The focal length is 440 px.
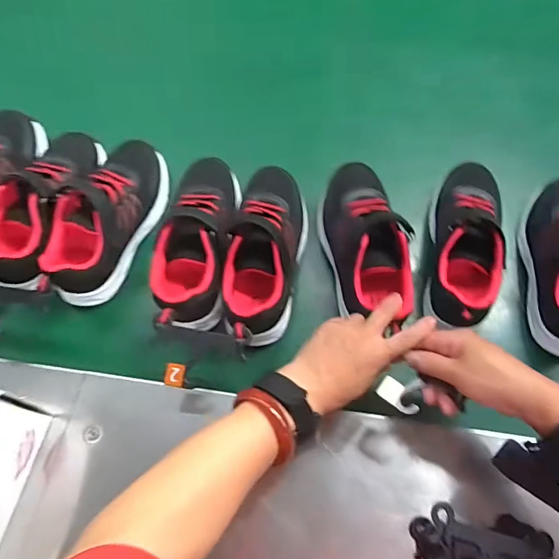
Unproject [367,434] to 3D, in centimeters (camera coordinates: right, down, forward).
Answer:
(9.8, 17.2, 47.4)

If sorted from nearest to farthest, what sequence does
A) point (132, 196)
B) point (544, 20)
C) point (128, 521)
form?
point (128, 521), point (132, 196), point (544, 20)

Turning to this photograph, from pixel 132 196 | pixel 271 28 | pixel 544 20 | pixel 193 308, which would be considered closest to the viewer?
pixel 193 308

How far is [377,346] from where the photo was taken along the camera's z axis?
1.315ft

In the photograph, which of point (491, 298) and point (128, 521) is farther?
point (491, 298)

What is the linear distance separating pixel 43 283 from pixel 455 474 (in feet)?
1.61

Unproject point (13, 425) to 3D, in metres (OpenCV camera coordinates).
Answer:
(-0.246, 0.137, 0.426)

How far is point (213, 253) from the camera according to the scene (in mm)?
500

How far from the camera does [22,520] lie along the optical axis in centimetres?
44.5

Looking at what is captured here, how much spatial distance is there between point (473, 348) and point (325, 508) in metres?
0.22

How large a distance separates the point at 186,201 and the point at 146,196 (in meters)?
0.08

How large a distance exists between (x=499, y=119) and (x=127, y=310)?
84.4 centimetres

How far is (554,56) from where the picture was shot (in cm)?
86.2

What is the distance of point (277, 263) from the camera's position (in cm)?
48.3

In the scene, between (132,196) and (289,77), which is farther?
(289,77)

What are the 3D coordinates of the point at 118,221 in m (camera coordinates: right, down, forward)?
(-0.193, -0.069, 0.550)

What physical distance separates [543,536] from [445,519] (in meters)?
0.09

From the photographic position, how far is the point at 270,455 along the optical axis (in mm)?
349

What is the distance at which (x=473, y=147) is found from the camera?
0.98 metres

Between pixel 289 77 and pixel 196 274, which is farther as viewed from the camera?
pixel 289 77

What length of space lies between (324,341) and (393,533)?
8.00 inches

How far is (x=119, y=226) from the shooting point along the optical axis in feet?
1.80

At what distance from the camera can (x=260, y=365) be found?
1.709ft
